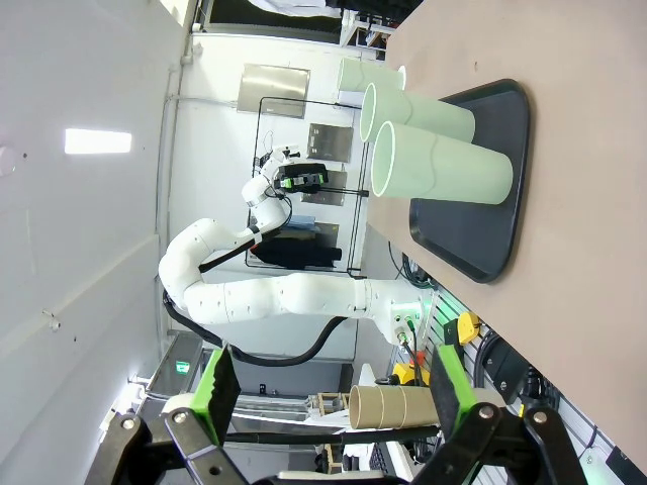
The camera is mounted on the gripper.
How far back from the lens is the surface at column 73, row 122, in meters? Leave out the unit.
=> 2.042
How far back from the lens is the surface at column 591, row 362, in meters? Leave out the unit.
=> 0.251
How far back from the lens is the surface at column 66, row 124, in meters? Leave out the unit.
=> 1.952
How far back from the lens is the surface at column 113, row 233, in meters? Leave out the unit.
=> 2.909
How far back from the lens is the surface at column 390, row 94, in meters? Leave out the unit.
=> 0.460
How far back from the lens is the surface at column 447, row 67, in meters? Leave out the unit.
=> 0.583
